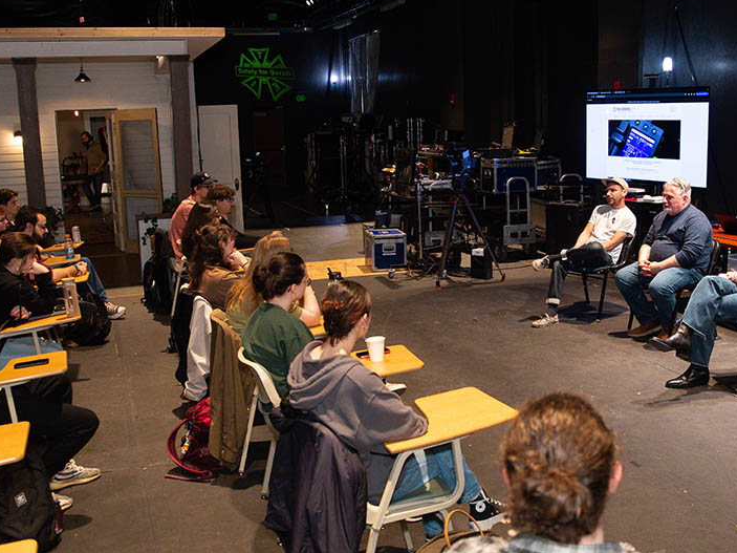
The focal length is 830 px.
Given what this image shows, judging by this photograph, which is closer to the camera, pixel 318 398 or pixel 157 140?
pixel 318 398

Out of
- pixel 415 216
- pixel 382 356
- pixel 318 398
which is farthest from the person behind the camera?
pixel 415 216

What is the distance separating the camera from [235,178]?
42.0 feet

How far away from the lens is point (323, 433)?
280 centimetres

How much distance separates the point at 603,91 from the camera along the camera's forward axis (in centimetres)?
937

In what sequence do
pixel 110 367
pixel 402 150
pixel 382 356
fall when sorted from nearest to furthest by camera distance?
1. pixel 382 356
2. pixel 110 367
3. pixel 402 150

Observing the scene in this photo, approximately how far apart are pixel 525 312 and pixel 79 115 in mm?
14384

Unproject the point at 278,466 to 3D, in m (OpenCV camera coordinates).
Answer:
(-0.35, 0.73, 3.20)

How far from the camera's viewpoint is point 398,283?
9079mm

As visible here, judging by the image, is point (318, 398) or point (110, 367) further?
point (110, 367)

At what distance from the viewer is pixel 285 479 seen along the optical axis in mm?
3171

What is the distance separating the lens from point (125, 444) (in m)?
4.85

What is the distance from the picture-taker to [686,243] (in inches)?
244

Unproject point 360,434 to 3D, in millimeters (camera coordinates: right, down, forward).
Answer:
(-27, 534, 2788)

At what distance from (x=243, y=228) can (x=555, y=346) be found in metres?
8.15

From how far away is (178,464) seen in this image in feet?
14.5

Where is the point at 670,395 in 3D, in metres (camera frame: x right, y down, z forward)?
(1.92, 0.75, 5.19)

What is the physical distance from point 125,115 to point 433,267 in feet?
15.7

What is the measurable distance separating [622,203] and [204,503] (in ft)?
15.3

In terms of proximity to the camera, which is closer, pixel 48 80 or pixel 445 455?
pixel 445 455

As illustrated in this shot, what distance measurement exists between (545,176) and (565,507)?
9.09m

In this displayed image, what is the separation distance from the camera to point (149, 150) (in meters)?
11.5

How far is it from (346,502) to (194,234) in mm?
3112
